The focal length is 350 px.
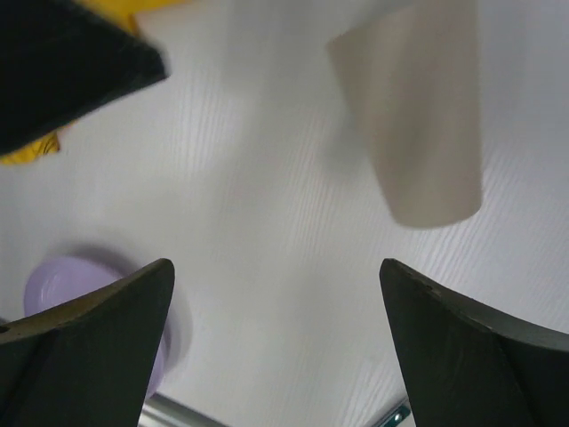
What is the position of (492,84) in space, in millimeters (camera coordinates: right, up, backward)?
(143, 90, -236)

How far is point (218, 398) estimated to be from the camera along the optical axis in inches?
16.07

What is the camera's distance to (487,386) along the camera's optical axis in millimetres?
72

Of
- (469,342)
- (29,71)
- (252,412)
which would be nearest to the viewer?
(469,342)

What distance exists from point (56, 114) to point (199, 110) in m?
0.198

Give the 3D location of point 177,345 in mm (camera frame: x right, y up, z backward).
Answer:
(-124, -149, -401)

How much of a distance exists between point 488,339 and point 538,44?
0.237 metres

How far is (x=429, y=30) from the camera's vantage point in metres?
0.237

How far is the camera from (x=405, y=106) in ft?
0.839

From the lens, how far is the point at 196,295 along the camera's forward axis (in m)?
0.370

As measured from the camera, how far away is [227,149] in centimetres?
30.6

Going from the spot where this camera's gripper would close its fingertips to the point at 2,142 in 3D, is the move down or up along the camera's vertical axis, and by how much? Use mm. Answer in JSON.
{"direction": "up", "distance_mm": 42}

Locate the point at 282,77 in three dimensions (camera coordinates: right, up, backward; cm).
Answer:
(-0.2, 10.9, -27.4)

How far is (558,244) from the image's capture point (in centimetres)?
25.6

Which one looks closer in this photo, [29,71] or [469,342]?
[469,342]

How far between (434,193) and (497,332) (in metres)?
0.211

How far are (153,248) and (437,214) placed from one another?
27.7cm

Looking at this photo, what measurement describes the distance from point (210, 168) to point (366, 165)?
0.139m

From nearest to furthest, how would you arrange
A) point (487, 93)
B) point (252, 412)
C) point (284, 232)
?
point (487, 93)
point (284, 232)
point (252, 412)

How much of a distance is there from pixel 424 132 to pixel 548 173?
3.53 inches

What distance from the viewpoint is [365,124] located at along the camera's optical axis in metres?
0.268

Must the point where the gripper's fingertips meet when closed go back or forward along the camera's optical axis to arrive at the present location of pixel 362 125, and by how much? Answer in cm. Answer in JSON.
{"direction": "forward", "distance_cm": 12.0}

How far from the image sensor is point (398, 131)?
26.2 cm

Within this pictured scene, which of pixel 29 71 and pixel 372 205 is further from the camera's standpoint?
pixel 372 205

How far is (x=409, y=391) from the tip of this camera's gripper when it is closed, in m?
0.068

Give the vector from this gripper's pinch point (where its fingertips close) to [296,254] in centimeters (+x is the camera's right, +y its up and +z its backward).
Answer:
(1.5, -1.5, -17.1)

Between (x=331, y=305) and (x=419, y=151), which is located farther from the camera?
(x=331, y=305)
